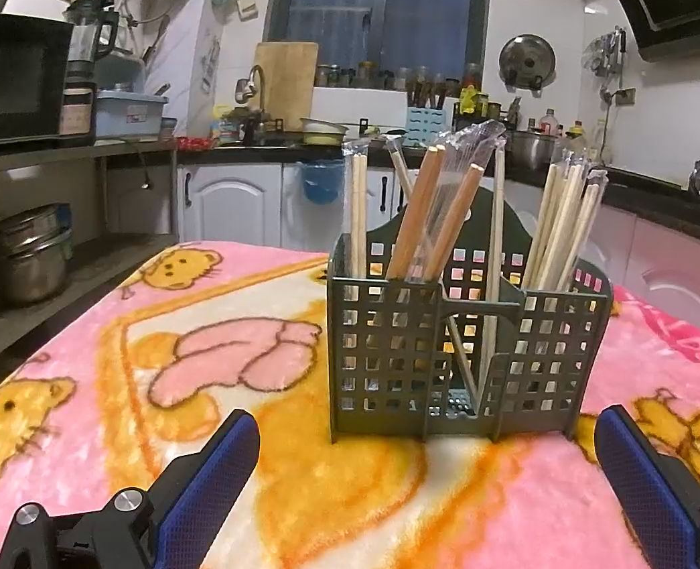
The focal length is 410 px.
Q1. Between point (609, 16) and point (576, 220), what's closest to the camera?
A: point (609, 16)
B: point (576, 220)
A1. B

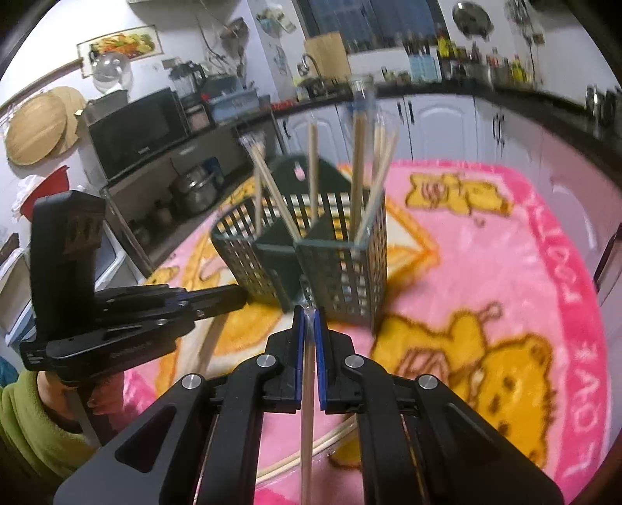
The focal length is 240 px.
Q2. Between point (279, 155) and point (433, 175), what's closest to the camera?
A: point (279, 155)
B: point (433, 175)
A2. B

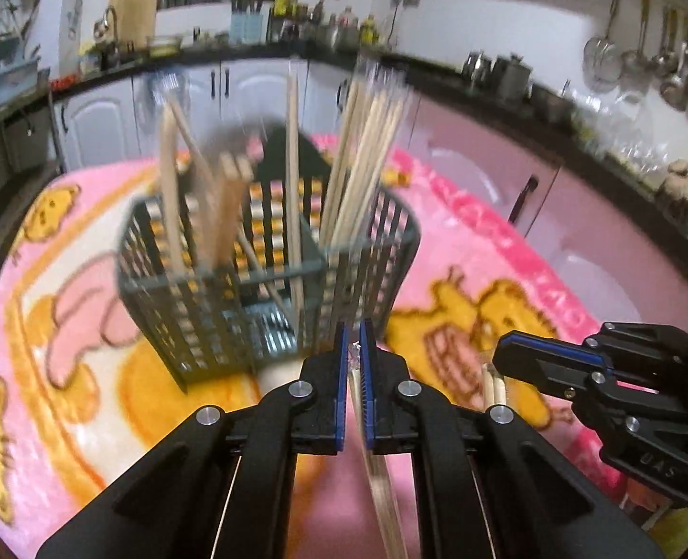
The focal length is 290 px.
Q3. Between point (365, 30) and point (497, 308), what's closest to the camera?
A: point (497, 308)
B: point (365, 30)
A3. A

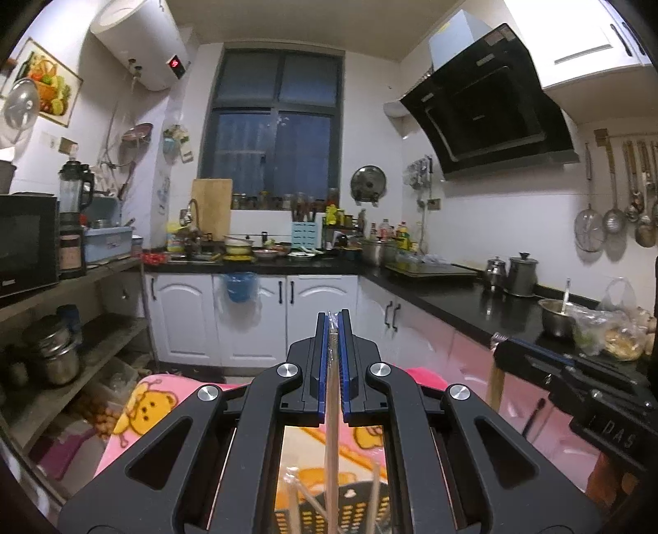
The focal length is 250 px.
Q4. Between point (357, 194) and point (125, 251), what's closest to the camera?
A: point (125, 251)
B: point (357, 194)
A4. A

